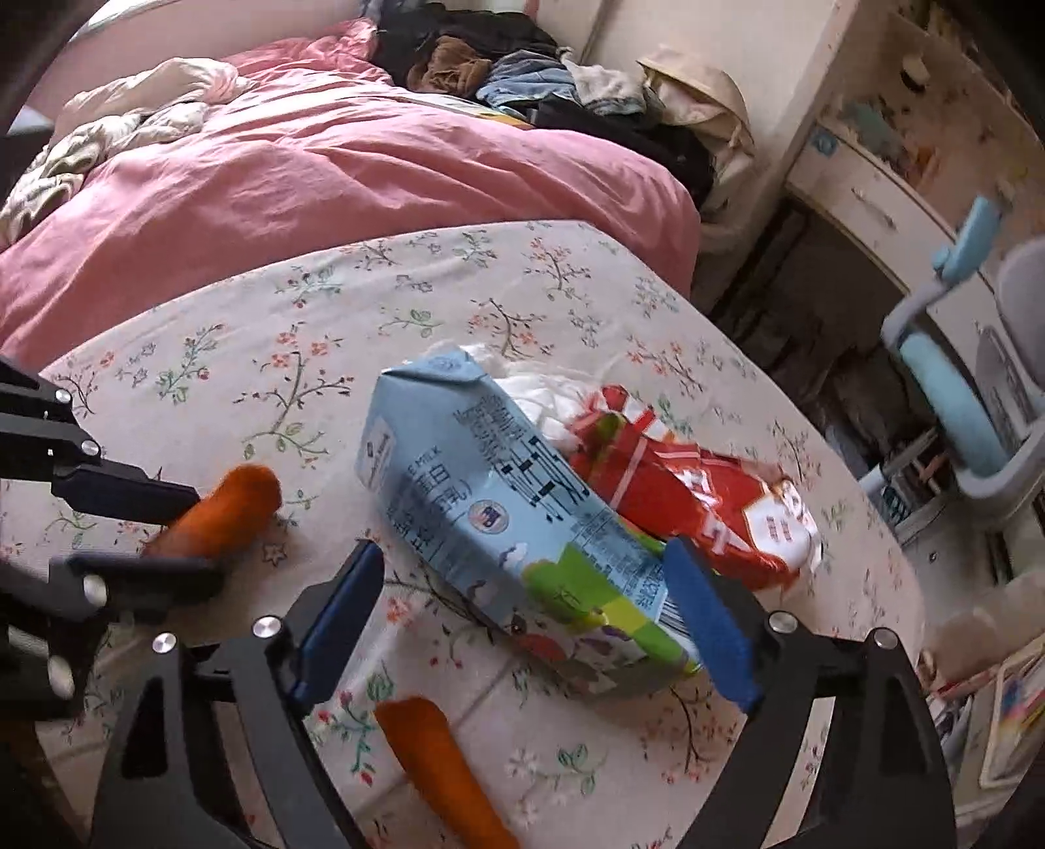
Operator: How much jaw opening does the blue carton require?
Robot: 5 cm
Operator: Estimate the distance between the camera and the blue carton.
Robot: 11 cm
